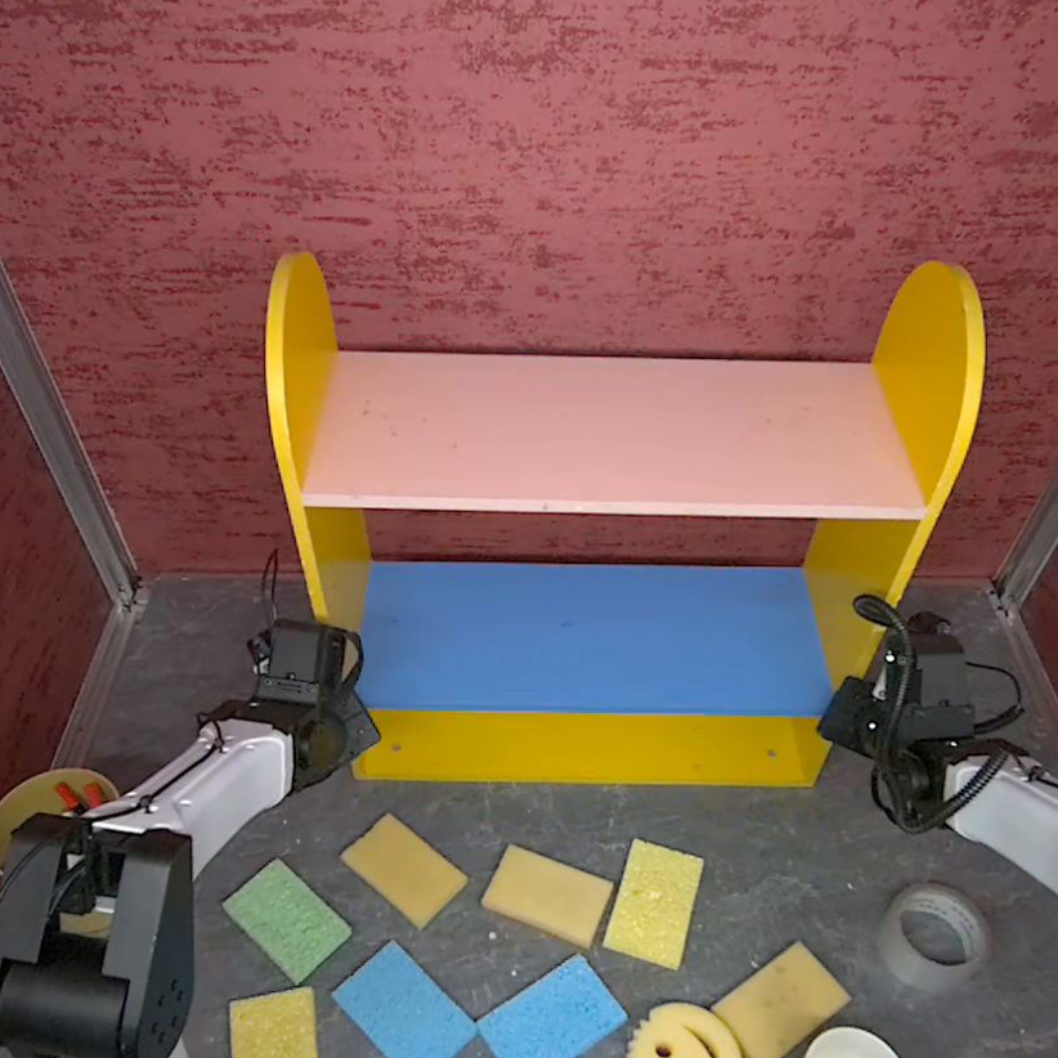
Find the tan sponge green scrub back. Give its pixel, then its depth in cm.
(420, 883), 94.7 cm
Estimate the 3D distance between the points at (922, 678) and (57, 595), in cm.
96.3
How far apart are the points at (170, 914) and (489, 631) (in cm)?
55.0
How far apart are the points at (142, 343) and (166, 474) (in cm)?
18.1
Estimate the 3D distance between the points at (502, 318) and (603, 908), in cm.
61.5
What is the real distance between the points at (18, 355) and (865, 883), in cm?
105.3
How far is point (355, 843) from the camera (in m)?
0.968
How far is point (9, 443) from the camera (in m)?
1.018
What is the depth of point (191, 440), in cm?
109.8
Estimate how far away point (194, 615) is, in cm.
120.4
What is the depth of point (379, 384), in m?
0.837
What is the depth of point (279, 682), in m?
0.764
